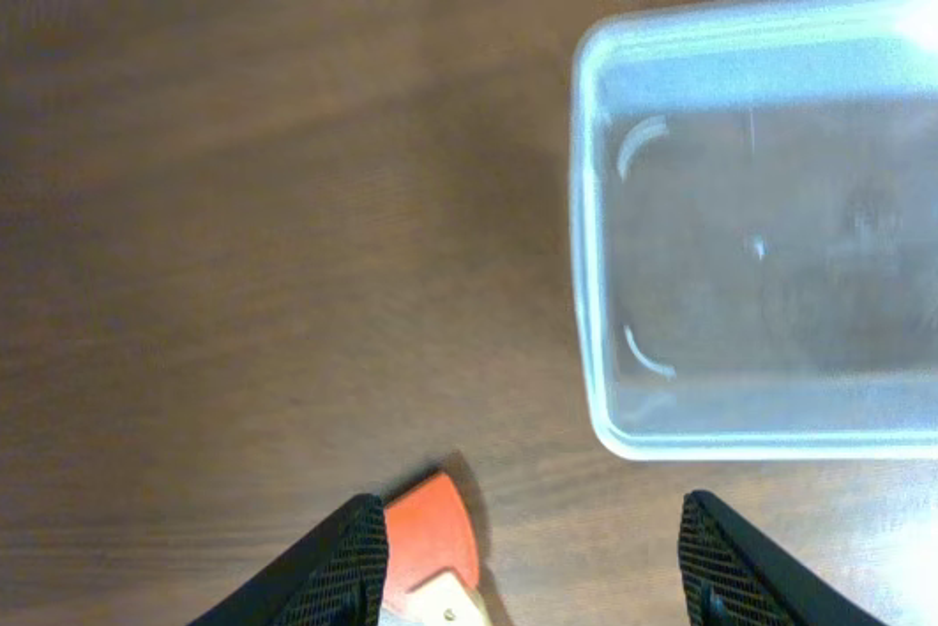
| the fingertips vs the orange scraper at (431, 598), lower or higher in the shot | higher |
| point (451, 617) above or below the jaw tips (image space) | below |
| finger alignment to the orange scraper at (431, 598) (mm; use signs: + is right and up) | [-66, -245] |
